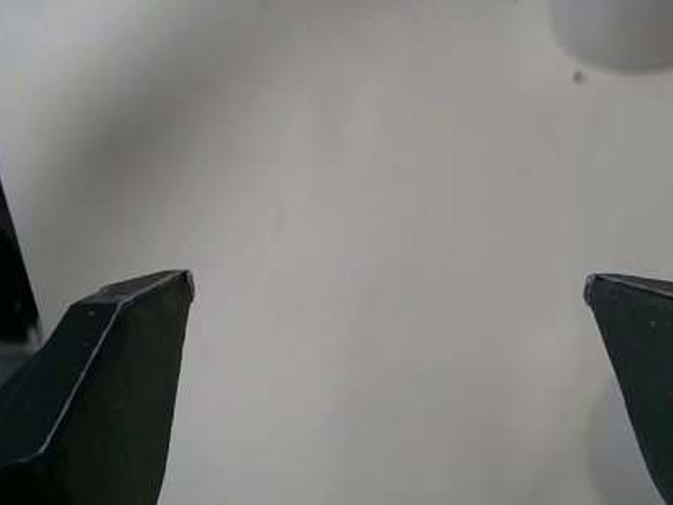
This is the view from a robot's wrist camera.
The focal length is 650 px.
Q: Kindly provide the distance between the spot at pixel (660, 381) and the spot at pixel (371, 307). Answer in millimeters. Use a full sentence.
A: In the real scene, the spot at pixel (660, 381) and the spot at pixel (371, 307) are separated by 168 millimeters, point to point.
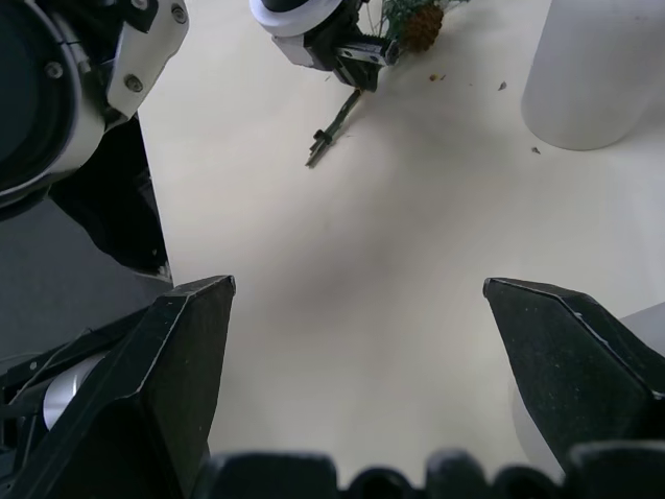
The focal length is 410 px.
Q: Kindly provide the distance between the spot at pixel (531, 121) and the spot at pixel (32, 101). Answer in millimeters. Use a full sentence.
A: In the real scene, the spot at pixel (531, 121) and the spot at pixel (32, 101) are separated by 280 millimeters, point to point.
